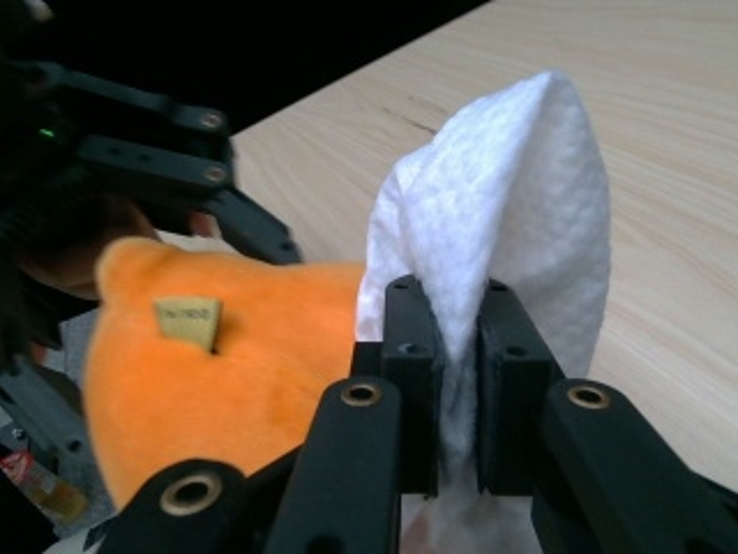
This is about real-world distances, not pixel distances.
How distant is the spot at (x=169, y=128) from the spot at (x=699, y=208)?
I'd say 240mm.

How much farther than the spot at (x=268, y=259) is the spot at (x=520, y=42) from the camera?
About 290mm.

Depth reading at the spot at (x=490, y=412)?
About 75mm from the camera.

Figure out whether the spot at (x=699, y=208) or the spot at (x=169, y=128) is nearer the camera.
the spot at (x=169, y=128)

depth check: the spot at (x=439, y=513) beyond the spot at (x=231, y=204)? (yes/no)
no

